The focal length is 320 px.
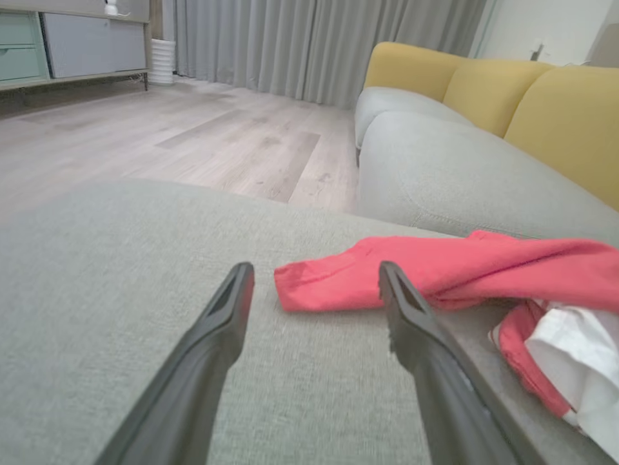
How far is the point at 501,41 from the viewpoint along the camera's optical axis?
2.353 metres

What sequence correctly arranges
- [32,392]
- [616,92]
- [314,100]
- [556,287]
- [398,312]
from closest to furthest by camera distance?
[398,312]
[32,392]
[556,287]
[616,92]
[314,100]

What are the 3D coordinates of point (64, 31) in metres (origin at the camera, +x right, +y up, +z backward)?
(-1.315, 1.079, -1.684)

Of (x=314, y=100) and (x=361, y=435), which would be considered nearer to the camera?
(x=361, y=435)

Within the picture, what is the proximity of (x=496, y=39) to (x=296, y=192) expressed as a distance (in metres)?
2.354

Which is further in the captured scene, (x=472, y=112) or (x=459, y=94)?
(x=459, y=94)

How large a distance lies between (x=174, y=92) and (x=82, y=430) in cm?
298.7

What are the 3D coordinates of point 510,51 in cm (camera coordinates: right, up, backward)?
(140.9, 126.8, -219.1)

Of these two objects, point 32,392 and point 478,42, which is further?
point 478,42

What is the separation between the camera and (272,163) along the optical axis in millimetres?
1591

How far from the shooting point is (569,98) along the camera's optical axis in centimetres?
104.6

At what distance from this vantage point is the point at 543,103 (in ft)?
3.888

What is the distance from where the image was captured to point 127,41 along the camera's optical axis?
2196 millimetres

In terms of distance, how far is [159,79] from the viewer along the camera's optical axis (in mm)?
2810

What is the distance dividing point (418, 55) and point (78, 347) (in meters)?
2.767

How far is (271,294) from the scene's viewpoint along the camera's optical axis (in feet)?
0.756

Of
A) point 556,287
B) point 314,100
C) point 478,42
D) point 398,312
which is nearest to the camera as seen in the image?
point 398,312

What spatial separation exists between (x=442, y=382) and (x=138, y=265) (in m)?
0.238

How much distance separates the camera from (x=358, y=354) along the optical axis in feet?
0.634

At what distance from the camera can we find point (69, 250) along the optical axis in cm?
25.0

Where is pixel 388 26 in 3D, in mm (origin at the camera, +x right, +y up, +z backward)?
(756, 1968, -3051)

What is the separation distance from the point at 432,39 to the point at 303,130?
1850mm

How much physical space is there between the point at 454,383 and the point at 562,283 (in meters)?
0.169
